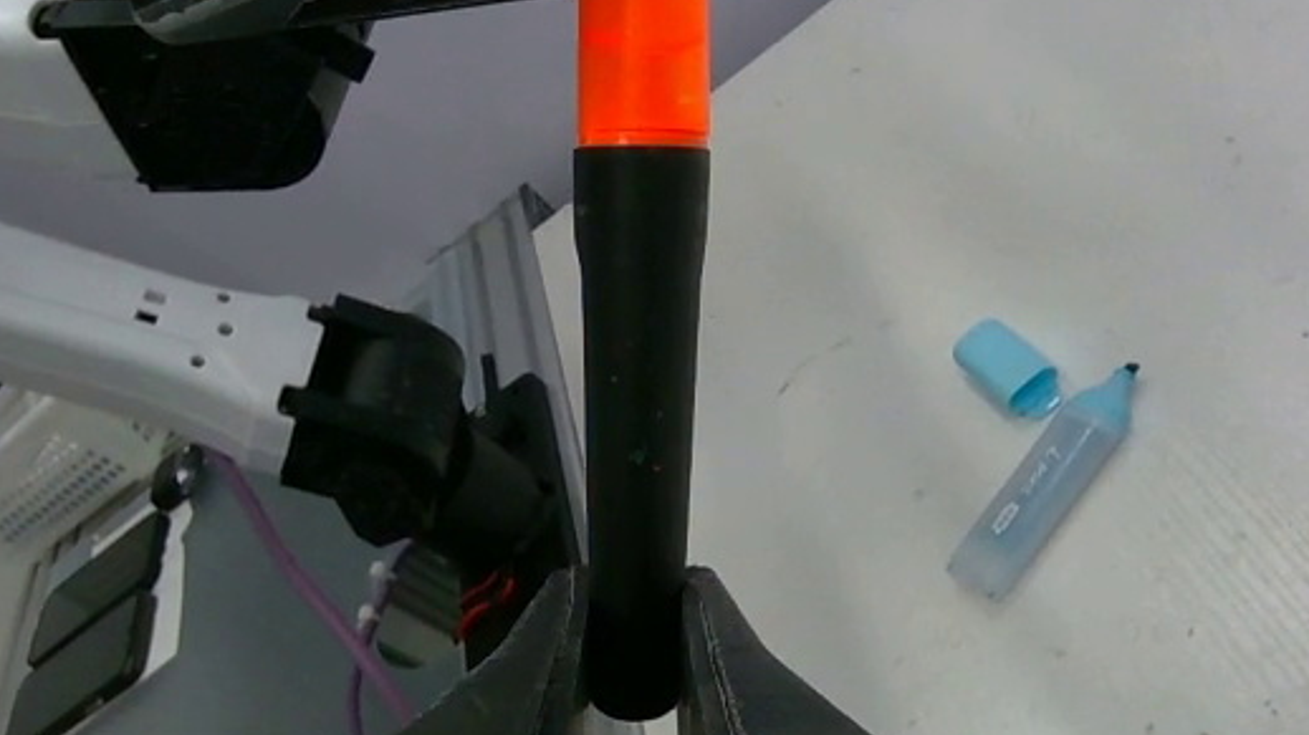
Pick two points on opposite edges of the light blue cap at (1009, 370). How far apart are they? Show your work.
Physical size ≈ 2.6 cm
Edges: (984, 395), (1033, 347)
Apparent size = √((1033 − 984)² + (395 − 347)²) = 69 px
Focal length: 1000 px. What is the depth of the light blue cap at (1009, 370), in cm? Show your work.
Distance = focal length × physical size ÷ apparent size = 1000 × 2.6 ÷ 69 = 37.7 cm
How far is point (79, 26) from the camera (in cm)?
25.1
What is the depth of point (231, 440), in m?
0.405
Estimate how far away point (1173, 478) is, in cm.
33.9
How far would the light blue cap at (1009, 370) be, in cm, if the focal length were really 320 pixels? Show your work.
Distance = focal length × physical size ÷ apparent size = 320 × 2.6 ÷ 69 = 12.1 cm
